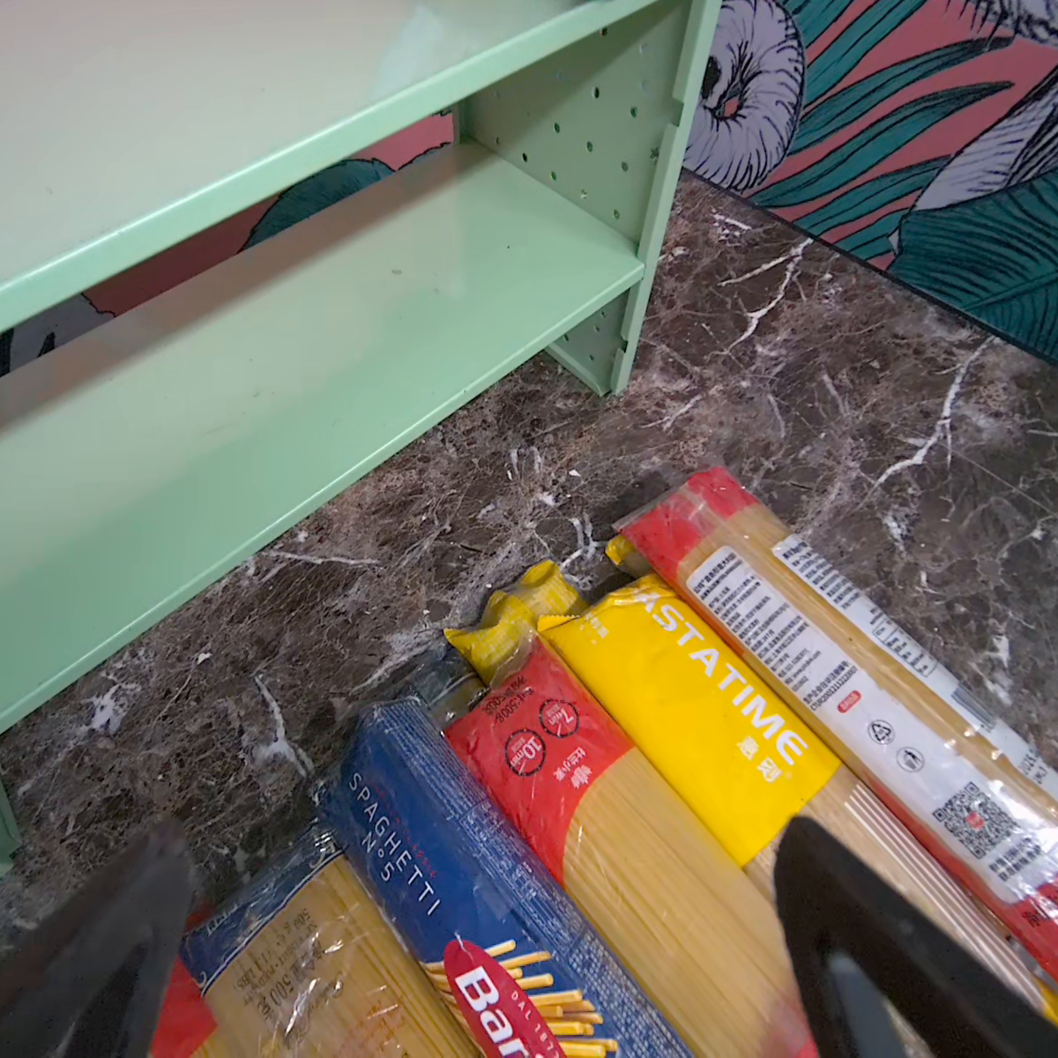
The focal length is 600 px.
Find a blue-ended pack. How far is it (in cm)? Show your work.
Pixel: (522, 964)
Edge pixels: (421, 962), (544, 869)
Apparent size = √((544 - 421)² + (962 - 869)²) = 154 px
Physical size ≈ 6.6 cm
Depth = focal length · physical size / apparent size = 600 · 6.6 / 154 = 25.7 cm
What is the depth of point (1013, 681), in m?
0.367
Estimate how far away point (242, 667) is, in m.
0.393
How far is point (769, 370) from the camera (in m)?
0.502
